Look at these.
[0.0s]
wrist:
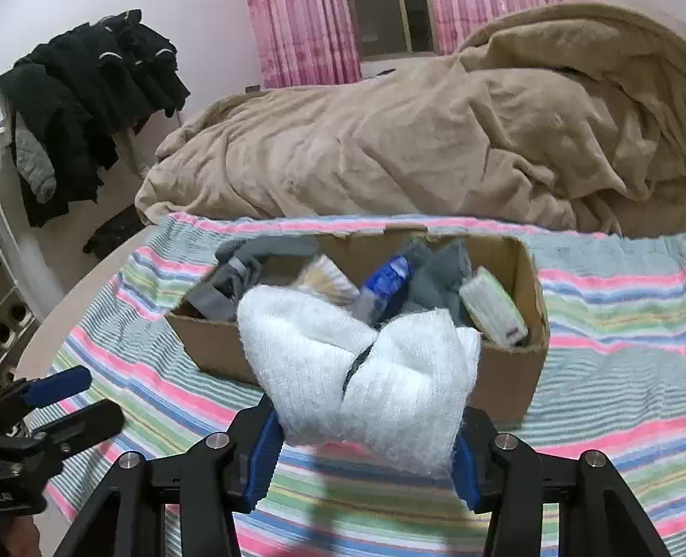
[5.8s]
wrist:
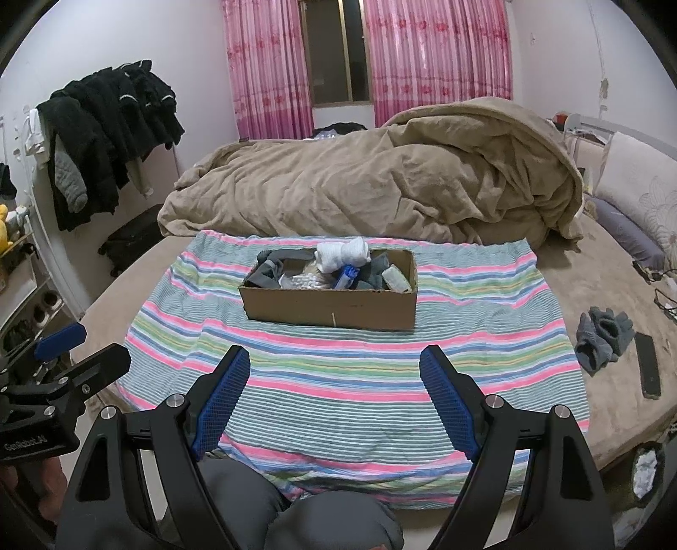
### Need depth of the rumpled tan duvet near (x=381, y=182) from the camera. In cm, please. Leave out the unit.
52.1

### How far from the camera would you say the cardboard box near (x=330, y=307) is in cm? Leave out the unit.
34.6

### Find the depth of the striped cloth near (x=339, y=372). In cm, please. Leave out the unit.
30.9

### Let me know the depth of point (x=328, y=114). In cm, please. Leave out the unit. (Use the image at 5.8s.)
248.0

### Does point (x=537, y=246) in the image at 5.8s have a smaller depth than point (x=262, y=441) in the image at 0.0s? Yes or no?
no

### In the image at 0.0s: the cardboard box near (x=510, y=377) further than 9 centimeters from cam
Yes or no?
yes

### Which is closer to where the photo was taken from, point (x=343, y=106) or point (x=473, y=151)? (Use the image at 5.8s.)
point (x=473, y=151)

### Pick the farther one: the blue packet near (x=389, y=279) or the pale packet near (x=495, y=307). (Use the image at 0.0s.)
blue packet

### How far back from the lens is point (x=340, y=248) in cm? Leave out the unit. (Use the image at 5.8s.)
39.3

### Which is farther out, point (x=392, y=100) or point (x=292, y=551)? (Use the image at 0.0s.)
point (x=392, y=100)

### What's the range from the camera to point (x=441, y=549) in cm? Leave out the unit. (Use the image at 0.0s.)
11.3

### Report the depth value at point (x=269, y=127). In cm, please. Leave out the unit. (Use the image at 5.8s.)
252.0

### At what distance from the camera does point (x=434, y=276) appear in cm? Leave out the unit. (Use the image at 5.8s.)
44.8

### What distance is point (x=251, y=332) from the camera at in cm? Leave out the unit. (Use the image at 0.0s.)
10.5

